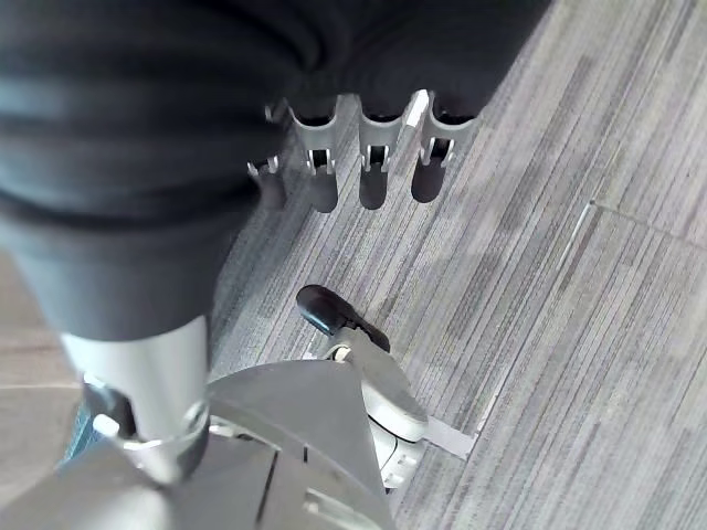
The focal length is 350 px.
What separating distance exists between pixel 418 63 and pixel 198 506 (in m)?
0.108

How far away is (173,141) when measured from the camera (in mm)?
45

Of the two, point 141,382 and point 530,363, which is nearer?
point 141,382

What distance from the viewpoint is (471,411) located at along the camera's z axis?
1.948 ft

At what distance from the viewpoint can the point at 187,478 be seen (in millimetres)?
86

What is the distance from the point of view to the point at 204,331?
0.225 feet

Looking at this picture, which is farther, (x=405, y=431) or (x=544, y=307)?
(x=544, y=307)

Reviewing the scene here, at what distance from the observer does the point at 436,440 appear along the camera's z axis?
0.592 metres

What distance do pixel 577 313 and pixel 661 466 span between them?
29.7 centimetres

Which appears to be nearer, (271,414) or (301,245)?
(271,414)

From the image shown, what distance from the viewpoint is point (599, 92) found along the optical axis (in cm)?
58.1

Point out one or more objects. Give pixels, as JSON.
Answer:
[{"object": "floor", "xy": [574, 266]}]

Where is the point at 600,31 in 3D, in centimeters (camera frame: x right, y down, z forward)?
(44.5, -42.3, 58.3)

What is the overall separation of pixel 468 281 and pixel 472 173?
0.600ft

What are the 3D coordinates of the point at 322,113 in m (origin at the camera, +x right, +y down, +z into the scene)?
(-0.005, -0.062, 0.128)

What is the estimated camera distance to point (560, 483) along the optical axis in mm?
587

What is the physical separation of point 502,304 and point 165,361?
610mm

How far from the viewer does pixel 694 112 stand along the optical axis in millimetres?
563
